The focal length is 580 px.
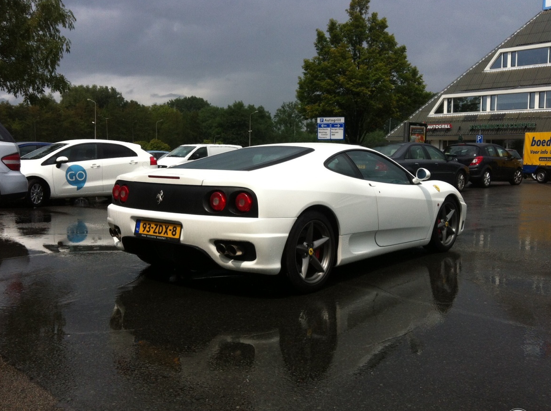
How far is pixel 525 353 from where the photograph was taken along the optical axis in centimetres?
368

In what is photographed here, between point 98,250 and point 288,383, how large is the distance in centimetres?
446

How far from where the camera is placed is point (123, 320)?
165 inches

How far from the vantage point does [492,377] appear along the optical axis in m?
3.28

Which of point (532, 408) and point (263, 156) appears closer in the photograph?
point (532, 408)

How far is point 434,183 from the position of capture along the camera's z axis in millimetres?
7246

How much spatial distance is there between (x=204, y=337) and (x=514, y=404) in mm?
1922

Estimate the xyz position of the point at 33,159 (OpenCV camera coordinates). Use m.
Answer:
(-5.48, -1.05, 13.17)

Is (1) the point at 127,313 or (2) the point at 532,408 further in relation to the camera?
(1) the point at 127,313

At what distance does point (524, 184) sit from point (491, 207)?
45.4 feet

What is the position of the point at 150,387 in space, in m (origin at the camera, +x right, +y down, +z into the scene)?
(-0.66, 0.96, 3.05)

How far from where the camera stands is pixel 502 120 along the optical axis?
4783 centimetres

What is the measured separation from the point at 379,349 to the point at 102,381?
1.70 meters

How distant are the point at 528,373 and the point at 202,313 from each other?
2.27m

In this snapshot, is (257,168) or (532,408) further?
(257,168)

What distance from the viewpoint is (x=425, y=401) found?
9.66ft

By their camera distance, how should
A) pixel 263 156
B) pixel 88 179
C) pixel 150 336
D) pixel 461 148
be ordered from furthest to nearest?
pixel 461 148, pixel 88 179, pixel 263 156, pixel 150 336

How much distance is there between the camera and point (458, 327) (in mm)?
4186

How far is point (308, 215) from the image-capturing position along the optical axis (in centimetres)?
497

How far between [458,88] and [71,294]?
51.1 m

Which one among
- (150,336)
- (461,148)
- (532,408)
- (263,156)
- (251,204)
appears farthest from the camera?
(461,148)

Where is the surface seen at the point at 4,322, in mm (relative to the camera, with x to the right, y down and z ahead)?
(-1927, 836, 4131)

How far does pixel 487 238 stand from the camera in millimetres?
8697
